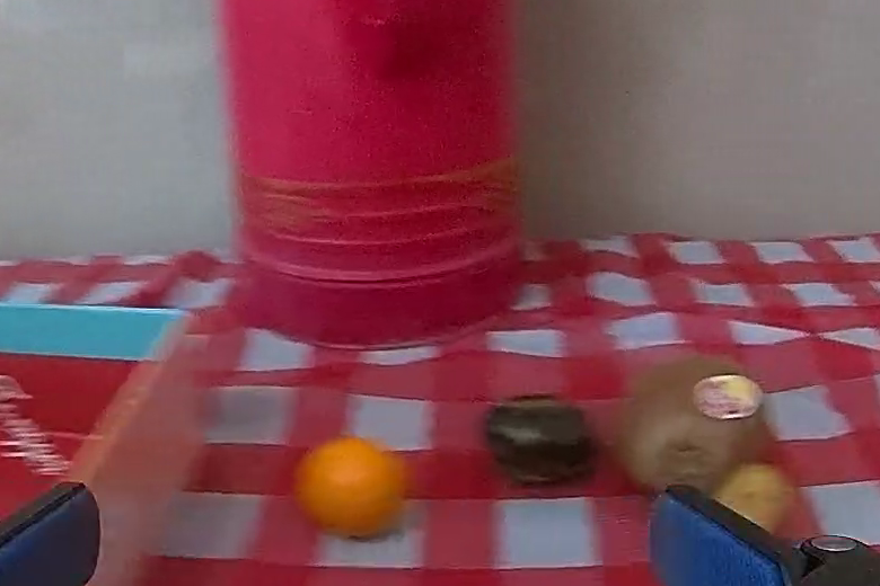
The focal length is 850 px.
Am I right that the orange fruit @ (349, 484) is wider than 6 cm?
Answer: no
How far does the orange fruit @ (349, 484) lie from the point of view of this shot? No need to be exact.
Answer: around 10 in
